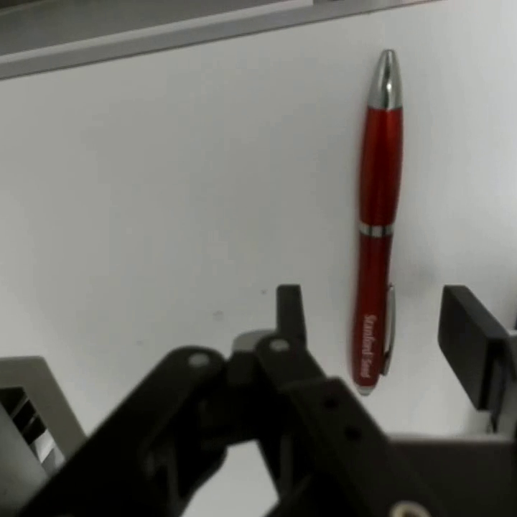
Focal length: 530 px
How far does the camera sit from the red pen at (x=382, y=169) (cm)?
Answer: 16.5
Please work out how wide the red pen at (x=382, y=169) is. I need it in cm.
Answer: 1.1
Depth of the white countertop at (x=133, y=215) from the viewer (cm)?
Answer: 19.0
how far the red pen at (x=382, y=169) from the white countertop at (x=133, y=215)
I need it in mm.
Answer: 89
